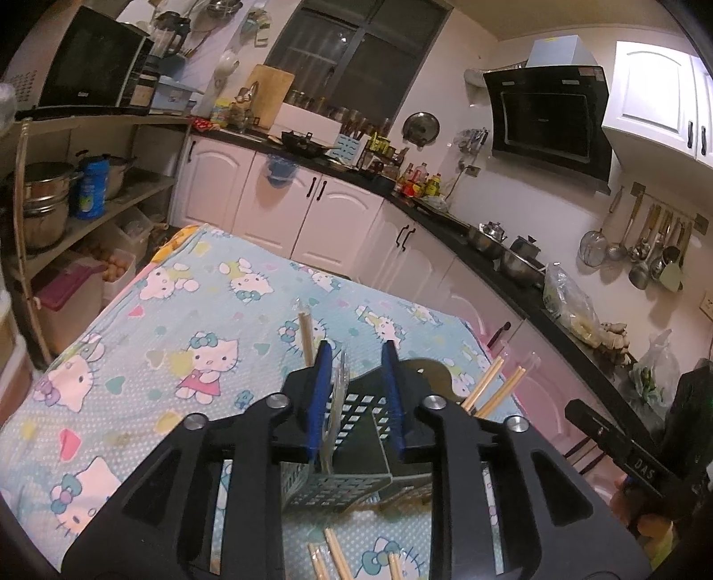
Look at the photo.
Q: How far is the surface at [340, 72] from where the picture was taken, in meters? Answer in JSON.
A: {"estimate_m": 1.706}
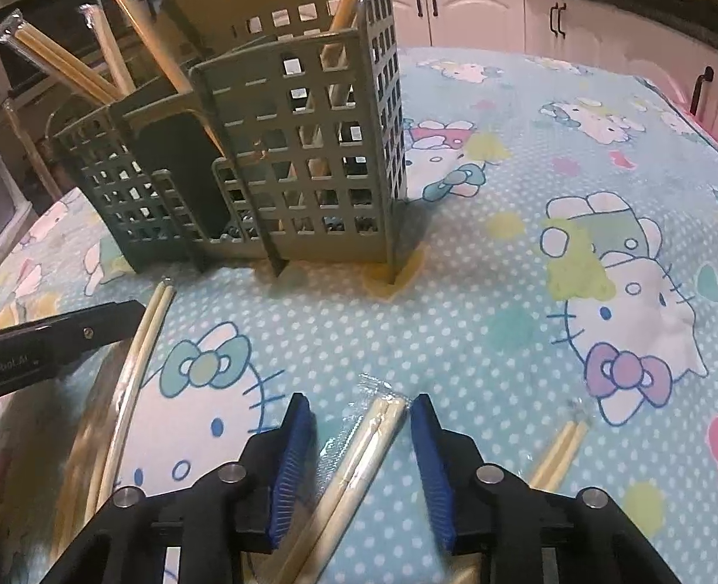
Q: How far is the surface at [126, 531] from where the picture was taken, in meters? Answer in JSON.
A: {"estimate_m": 0.051}
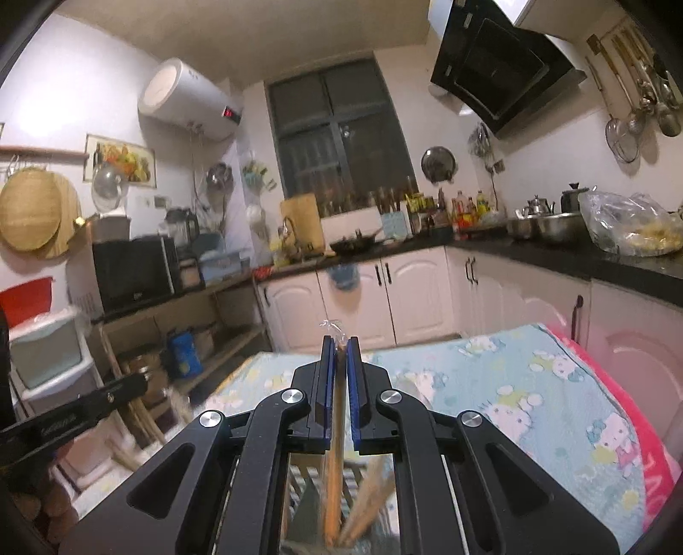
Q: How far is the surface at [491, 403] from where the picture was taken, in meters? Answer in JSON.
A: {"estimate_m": 0.316}
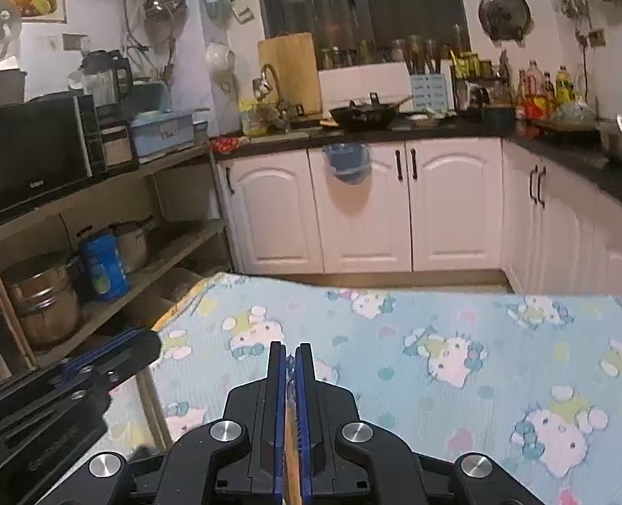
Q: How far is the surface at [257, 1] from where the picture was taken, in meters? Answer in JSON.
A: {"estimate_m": 1.869}
